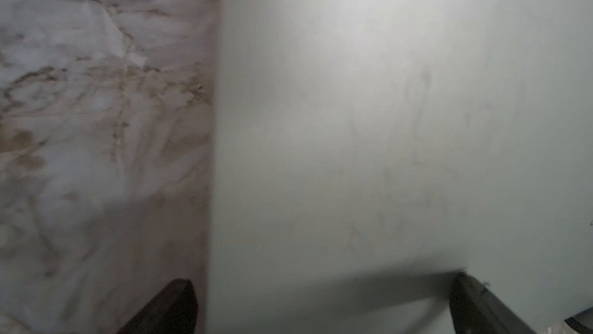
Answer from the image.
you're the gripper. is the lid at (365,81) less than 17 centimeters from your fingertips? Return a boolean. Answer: True
